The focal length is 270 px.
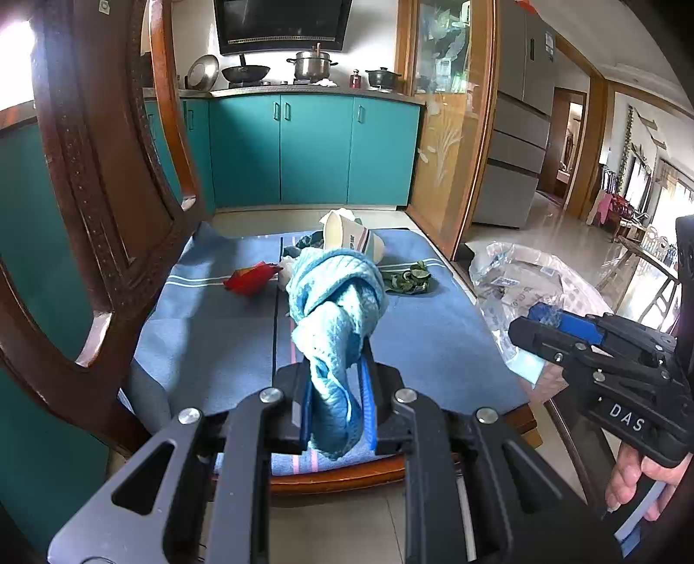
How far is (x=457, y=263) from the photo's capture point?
1271 mm

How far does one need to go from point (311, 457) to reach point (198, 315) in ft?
0.73

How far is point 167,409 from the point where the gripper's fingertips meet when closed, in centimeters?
16.7

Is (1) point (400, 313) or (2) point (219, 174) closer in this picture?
(1) point (400, 313)

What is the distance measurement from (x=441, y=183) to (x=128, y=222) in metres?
1.42

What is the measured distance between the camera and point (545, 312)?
4.91 inches

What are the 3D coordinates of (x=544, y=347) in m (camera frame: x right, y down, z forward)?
(0.113, 0.037, 0.109)

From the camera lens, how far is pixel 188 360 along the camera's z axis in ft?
0.81

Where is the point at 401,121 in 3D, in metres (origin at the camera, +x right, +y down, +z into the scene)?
(0.392, -0.957, 1.379)

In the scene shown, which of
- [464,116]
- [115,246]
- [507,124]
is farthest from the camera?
[507,124]

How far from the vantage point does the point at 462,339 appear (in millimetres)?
286

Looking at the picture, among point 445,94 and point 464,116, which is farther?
point 445,94

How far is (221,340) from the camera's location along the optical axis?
0.903 ft

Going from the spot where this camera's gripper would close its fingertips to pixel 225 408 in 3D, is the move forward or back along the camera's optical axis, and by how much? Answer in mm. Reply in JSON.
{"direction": "forward", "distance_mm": 78}

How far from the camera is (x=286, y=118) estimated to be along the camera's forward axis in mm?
1289

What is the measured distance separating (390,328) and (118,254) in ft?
0.98

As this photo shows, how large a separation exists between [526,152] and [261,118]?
176.8 centimetres

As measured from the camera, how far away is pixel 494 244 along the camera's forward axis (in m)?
0.38

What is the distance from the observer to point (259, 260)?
40.4 centimetres

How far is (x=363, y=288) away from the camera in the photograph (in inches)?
4.58

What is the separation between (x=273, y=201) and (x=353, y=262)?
159.1 centimetres

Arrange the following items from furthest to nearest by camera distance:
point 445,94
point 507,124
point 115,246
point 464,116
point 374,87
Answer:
point 374,87 → point 507,124 → point 445,94 → point 464,116 → point 115,246

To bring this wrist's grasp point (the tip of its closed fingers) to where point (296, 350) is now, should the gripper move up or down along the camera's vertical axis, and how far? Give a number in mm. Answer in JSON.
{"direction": "down", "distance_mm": 40}

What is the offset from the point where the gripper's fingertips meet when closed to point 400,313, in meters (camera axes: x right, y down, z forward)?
(0.079, 0.008, 0.192)

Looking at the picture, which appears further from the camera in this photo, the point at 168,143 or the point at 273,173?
the point at 273,173

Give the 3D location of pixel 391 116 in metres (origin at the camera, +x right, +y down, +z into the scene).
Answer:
(0.327, -0.972, 1.356)

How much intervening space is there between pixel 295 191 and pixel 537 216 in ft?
8.39
